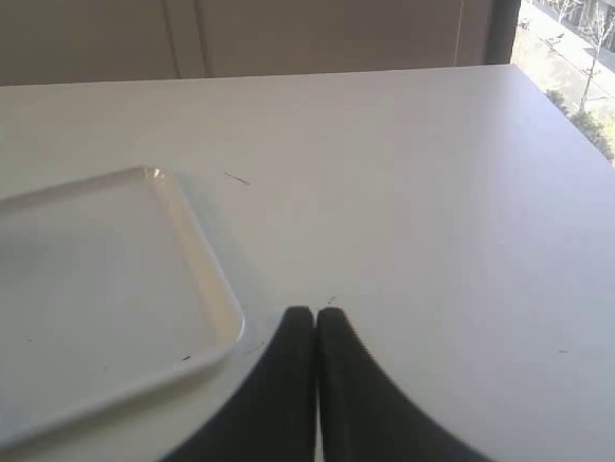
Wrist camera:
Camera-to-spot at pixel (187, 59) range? That's 796 mm.
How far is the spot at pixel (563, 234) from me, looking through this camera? Close to 436 mm.
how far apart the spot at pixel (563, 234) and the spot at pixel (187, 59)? Around 599 mm.
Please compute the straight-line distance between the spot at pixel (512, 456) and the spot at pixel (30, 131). Estimated: 578 mm.
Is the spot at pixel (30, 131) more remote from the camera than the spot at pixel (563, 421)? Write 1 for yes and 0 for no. 1
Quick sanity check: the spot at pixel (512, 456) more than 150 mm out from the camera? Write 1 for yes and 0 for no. 1
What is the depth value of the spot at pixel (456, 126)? I'd say 604 mm.
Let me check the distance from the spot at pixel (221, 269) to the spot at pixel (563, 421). Best guess: 246 mm.
